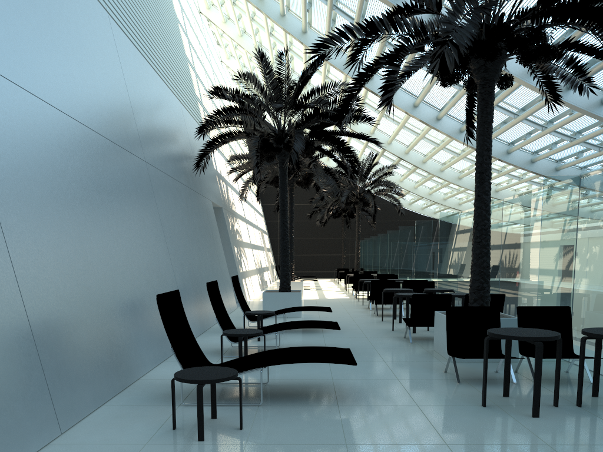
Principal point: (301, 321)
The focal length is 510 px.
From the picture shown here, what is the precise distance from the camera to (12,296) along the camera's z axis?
13.7ft

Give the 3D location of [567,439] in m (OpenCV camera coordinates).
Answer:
(2.23, 0.99, 4.29)

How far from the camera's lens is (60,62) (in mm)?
6226

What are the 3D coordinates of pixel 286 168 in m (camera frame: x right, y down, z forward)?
(-0.39, -3.98, 13.30)

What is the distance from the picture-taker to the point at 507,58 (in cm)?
747

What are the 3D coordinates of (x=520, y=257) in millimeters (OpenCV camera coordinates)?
(3910, -1141, 9151)

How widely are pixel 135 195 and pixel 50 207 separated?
2.95 meters

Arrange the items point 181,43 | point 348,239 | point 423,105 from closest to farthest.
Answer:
point 181,43
point 423,105
point 348,239

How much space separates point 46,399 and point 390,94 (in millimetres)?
5315

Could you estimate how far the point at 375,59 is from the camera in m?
8.28

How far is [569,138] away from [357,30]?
37.6 feet

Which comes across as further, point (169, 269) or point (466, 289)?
point (466, 289)

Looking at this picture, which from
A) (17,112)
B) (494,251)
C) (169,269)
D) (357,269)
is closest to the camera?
(17,112)

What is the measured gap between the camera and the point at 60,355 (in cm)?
471

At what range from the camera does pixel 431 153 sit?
75.3 feet

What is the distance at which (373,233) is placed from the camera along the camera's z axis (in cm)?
3774

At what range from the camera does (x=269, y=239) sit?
1478 inches

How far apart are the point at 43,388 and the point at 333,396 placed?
2.87 metres

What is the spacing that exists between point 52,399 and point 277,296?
892 cm

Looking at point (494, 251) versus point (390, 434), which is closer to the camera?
point (390, 434)

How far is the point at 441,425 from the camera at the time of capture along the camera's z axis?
4660 mm

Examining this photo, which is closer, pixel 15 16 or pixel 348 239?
pixel 15 16

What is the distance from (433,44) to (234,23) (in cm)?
2021
